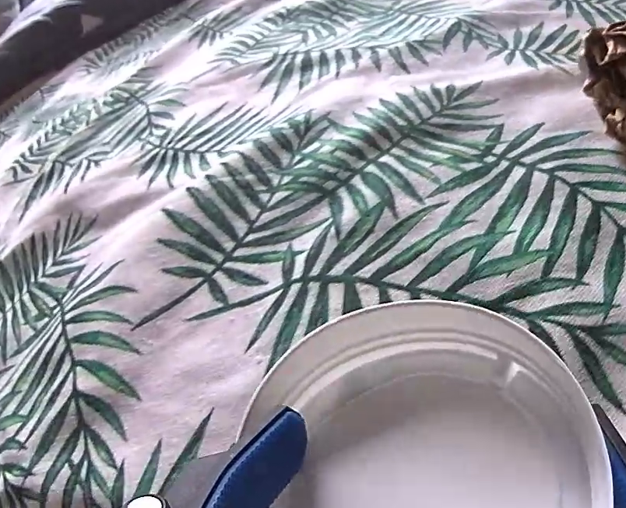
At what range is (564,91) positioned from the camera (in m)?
0.200

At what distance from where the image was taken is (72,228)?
242 mm

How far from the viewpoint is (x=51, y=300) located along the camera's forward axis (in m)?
0.206

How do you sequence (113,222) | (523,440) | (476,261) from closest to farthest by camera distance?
(523,440)
(476,261)
(113,222)

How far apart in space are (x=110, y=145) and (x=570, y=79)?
27.7cm

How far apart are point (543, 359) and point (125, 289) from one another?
6.41 inches

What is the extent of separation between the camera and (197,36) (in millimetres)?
396

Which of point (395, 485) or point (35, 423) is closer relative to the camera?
point (395, 485)

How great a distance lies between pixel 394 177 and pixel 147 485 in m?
0.142

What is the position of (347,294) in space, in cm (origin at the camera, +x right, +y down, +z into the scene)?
(1.1, 1.3, 15.5)

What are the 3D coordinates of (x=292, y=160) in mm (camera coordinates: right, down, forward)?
(-10, -42, 212)

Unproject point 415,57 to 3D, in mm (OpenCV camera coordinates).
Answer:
(53, -112, 251)

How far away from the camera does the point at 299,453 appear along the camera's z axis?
11.1cm

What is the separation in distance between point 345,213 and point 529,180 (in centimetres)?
7.1

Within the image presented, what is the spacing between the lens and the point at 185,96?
0.304 metres

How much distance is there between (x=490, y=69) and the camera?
227 millimetres

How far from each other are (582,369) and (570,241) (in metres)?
0.049

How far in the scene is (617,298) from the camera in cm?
12.3

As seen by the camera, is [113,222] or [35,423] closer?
[35,423]

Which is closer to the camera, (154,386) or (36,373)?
(154,386)

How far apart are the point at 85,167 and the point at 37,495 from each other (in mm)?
209

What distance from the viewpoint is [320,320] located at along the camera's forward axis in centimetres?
15.1

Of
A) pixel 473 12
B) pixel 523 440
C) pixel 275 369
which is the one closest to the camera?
pixel 523 440
